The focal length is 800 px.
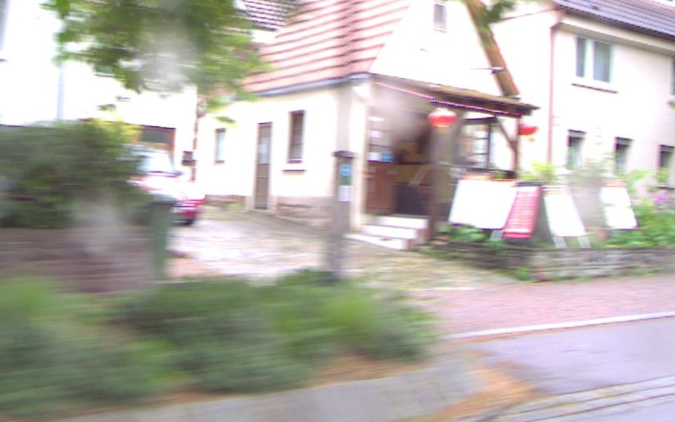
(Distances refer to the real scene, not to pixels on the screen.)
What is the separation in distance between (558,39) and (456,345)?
47.4 ft

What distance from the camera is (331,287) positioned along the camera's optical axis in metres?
6.22

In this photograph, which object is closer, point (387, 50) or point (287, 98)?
point (387, 50)

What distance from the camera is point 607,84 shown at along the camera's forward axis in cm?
2183

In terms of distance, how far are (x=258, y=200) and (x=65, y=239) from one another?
10.8 meters

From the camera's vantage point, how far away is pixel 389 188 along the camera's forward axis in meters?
19.8

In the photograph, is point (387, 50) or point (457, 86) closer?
point (457, 86)

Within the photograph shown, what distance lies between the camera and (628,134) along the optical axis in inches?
885

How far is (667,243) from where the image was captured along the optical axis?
15.9 metres

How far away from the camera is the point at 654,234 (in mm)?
15707

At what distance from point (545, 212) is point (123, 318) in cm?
983

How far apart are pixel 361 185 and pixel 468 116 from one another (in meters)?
2.92

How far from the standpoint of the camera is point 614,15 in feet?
70.1

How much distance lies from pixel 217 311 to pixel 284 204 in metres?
12.6

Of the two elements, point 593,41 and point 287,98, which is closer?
point 287,98

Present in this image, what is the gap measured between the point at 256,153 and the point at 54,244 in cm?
1119

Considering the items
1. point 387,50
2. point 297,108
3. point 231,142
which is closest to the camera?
point 387,50

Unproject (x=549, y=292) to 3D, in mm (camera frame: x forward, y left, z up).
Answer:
(11483, -2773, -1046)

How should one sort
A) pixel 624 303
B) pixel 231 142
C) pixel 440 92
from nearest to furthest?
1. pixel 624 303
2. pixel 440 92
3. pixel 231 142

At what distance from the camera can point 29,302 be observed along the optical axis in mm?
5023

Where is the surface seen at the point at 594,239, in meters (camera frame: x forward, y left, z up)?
(14.81, -4.32, -0.45)

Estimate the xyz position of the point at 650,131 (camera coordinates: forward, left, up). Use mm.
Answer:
(22998, -8112, 2048)

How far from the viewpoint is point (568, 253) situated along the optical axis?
13.9 m
